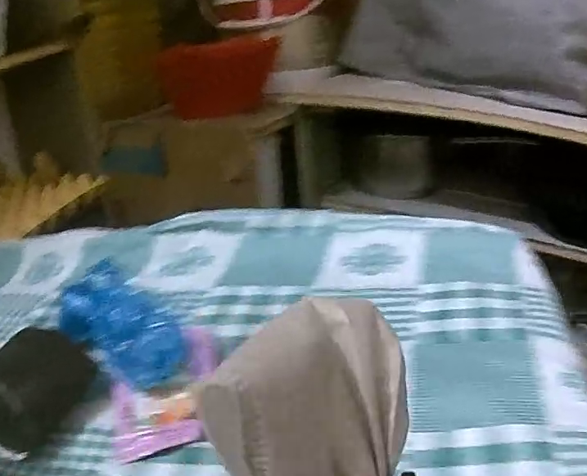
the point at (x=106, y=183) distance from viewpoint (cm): 88
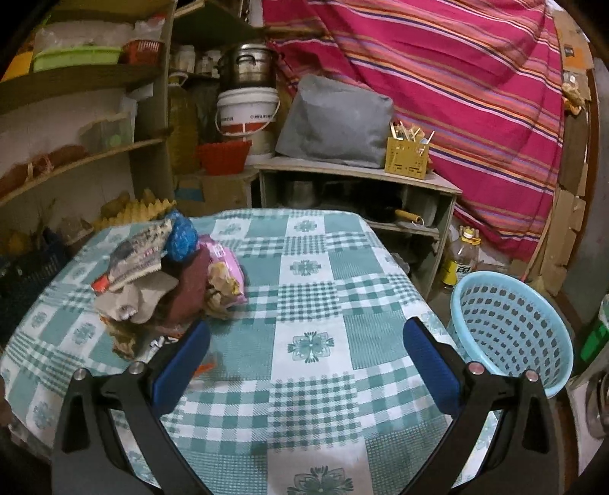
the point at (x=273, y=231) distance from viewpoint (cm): 47
